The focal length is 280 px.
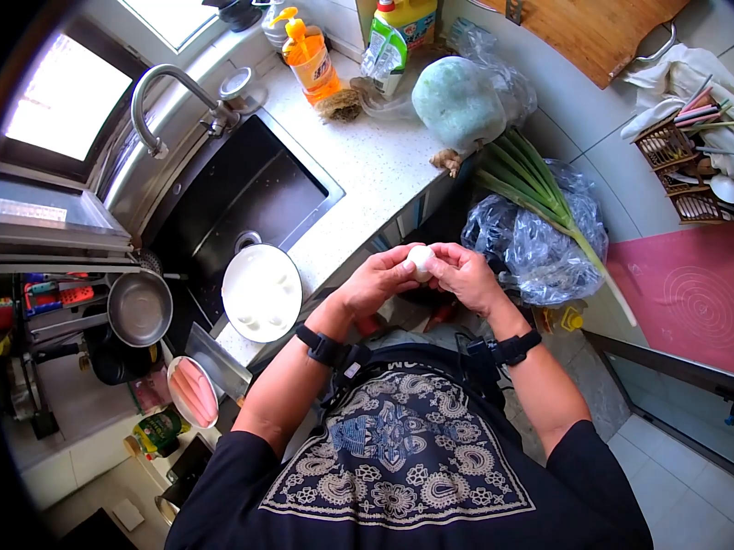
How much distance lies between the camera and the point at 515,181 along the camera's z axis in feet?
1.76

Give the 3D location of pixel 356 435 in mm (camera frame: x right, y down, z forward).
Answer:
(-16, 178, 276)

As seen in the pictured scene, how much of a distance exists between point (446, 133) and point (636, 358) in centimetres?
117.8

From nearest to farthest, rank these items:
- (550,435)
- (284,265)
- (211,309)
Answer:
(550,435) → (284,265) → (211,309)

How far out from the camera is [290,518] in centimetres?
15.5

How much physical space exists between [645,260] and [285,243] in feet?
2.96

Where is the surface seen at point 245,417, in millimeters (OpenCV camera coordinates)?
(-161, 175, 300)

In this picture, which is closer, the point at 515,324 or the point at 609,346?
the point at 515,324

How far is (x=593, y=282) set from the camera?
0.50 meters

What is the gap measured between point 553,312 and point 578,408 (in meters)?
1.13

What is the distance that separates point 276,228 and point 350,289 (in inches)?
20.82

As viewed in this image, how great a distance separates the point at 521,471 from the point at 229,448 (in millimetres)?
309

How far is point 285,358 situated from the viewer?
13.80 inches

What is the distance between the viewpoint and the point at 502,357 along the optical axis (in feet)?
1.12

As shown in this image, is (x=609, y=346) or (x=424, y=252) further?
(x=609, y=346)

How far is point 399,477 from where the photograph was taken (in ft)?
0.69

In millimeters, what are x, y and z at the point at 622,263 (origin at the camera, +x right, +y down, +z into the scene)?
(725, -45, 558)

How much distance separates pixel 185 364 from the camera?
1.956ft

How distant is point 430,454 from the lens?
0.716ft

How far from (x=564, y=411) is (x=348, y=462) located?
272 millimetres

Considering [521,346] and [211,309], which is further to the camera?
[211,309]

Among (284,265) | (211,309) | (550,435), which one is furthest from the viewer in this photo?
(211,309)

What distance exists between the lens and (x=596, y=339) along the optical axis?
1011 mm
